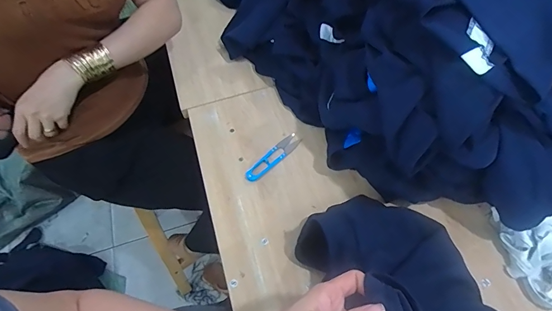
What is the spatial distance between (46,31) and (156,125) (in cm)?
25.3

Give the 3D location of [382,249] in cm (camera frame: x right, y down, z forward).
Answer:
(13.6, 11.9, 45.4)

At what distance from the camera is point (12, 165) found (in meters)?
1.427

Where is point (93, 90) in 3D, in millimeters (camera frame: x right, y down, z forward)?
(-322, -115, 633)

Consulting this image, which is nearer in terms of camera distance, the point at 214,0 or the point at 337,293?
the point at 337,293

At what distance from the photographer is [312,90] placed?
25.48 inches

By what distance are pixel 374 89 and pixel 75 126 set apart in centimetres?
51.5

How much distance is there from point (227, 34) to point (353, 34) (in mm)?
291

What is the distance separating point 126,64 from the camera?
649 mm

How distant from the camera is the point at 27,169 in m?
1.306

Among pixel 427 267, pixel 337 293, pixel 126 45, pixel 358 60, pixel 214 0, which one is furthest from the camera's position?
pixel 214 0

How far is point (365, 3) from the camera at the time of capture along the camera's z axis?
522 mm

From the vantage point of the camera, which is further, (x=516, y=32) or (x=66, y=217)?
(x=66, y=217)

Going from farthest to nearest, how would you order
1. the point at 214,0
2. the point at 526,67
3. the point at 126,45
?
the point at 214,0, the point at 126,45, the point at 526,67

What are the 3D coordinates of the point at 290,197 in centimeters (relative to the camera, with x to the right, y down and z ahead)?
(2.4, 6.9, 59.0)

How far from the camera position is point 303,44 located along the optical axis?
0.646 metres

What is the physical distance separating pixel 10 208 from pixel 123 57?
110.7 cm

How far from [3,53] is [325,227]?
52.9cm

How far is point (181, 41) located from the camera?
815 mm

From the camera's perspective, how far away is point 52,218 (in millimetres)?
1367

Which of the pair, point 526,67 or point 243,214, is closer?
point 526,67

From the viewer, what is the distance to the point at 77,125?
0.639m

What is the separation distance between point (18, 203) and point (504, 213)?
151.0cm
